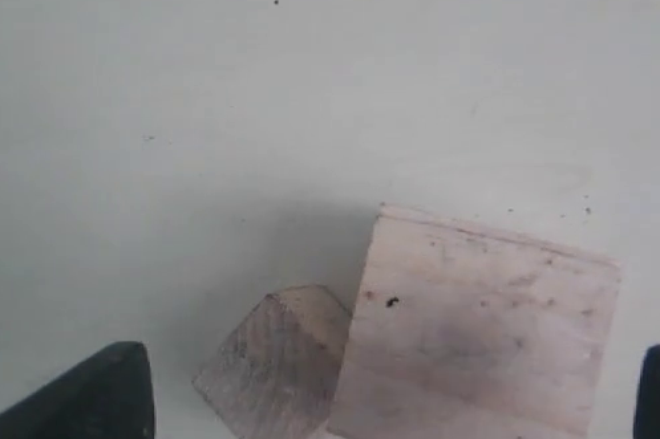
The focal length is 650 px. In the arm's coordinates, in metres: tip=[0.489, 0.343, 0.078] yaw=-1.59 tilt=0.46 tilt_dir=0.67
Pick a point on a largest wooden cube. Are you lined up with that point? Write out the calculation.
Largest wooden cube: at (480, 333)
Going straight down, the gripper lands at: (438, 340)
Offset right in the image ≈ 0.010 m
Offset up in the image ≈ 0.002 m
Image right, in the arm's axes = (cos(yaw), sin(yaw)) = (cos(-1.59), sin(-1.59)) = (-0.019, -1.000)
Image up, in the arm's axes = (-sin(yaw), cos(yaw)) = (1.000, -0.019)
Move = offset right × image right + offset up × image up = 0.010 × (-0.019, -1.000) + 0.002 × (1.000, -0.019) = (0.002, -0.010) m
Goal = tip + move = (0.489, 0.343) + (0.002, -0.010) = (0.491, 0.333) m
Distance to move = √(0.002² + (-0.010)²) = 0.010 m
Lined up (within 0.02 m)? 0.010 < 0.02, so yes
